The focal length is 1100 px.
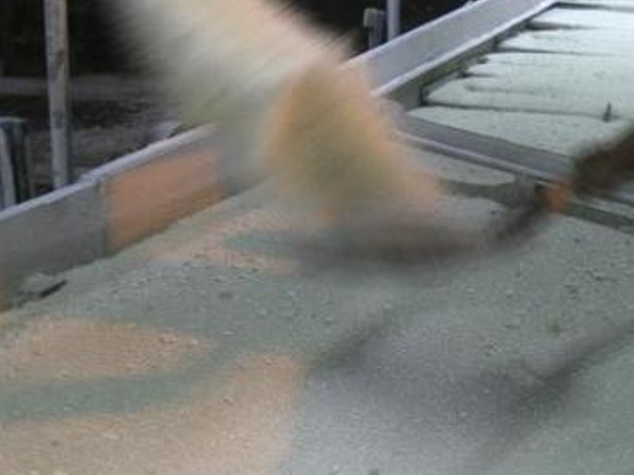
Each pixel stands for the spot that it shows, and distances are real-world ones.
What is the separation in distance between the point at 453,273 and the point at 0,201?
1.46m

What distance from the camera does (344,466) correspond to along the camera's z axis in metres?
1.92

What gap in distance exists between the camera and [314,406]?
2.11 metres

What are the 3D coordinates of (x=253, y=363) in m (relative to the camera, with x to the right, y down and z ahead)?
(-0.13, 0.26, 2.26)

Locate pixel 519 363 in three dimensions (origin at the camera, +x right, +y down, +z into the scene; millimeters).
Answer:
(424, 266, 2279)

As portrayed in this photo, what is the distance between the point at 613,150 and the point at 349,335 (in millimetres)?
707

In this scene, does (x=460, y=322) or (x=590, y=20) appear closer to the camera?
(x=460, y=322)

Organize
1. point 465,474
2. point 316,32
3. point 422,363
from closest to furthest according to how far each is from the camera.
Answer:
point 465,474 < point 422,363 < point 316,32

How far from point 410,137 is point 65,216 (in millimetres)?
1283

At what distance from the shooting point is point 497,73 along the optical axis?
4.43 meters

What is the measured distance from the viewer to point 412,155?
327cm

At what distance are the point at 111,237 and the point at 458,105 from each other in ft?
5.58

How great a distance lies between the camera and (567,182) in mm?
2217

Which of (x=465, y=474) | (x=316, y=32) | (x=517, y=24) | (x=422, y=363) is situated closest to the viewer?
(x=465, y=474)

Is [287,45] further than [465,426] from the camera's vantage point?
Yes

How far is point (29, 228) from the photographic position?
2.59 meters

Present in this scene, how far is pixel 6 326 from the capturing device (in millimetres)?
2413

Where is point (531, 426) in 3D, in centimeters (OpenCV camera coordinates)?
(40, 36, 205)

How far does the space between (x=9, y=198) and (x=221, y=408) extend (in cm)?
150

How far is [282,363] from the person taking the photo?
2268 millimetres

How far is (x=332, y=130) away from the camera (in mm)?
2351

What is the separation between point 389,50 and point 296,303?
178cm

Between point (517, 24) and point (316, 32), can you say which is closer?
point (316, 32)
